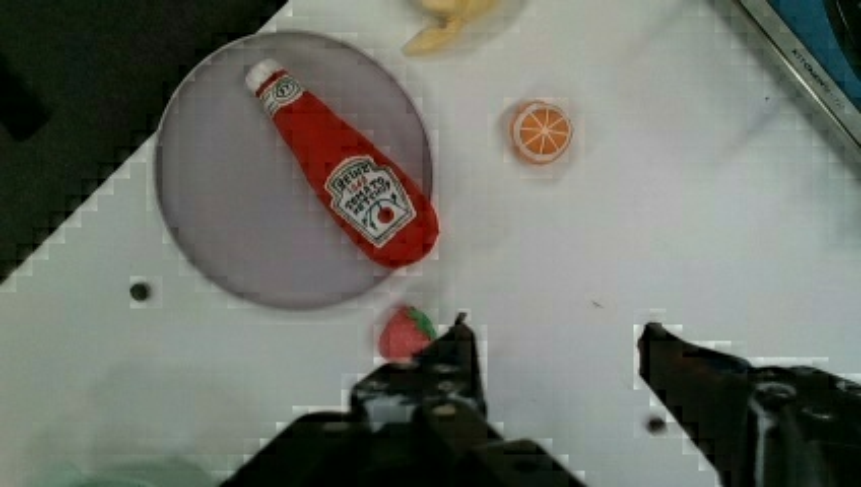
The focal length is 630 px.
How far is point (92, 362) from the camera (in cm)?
54.9
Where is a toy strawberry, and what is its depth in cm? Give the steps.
Position in the image: (405, 333)
Opposite edges: (382, 355), (423, 314)
Span in the image = √((423 − 382)² + (355 − 314)²) = 58 px
Actual span ≈ 5.2 cm
Distance from the camera = focal length × actual span / span in the image = 630 × 5.2 / 58 = 56.5 cm
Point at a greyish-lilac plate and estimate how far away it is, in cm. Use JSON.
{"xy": [218, 222], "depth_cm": 53.2}
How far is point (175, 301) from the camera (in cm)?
54.7
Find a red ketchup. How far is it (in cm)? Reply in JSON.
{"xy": [346, 187], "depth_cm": 49.5}
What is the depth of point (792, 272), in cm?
58.0
